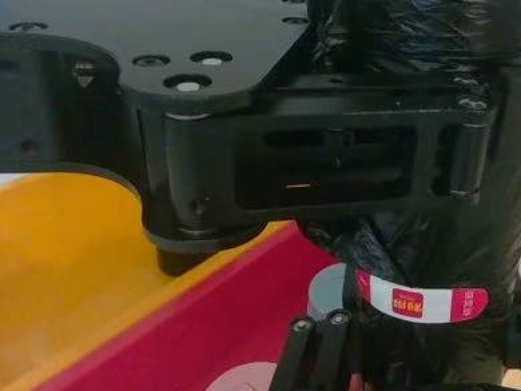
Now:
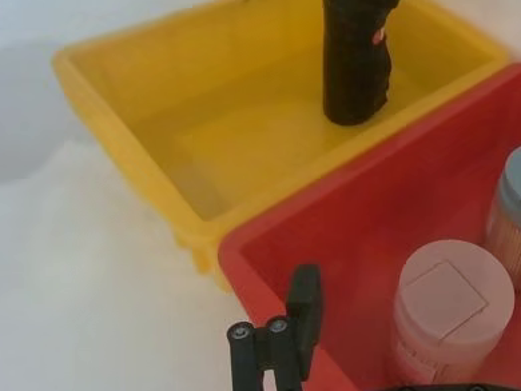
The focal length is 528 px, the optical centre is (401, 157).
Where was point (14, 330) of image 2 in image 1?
out of view
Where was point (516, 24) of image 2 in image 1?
hidden
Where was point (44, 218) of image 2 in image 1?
out of view
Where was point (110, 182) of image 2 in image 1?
out of view
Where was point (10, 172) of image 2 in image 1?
out of view
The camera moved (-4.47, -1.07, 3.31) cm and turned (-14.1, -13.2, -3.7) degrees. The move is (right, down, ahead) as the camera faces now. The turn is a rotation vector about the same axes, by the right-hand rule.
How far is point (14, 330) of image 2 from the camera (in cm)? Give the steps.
Same point in image 1: out of view, so can't triangulate
Depth by eye ≈ 29.6 cm
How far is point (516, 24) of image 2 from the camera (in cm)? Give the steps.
Same point in image 1: hidden, so can't triangulate
Depth by eye ≈ 39.9 cm
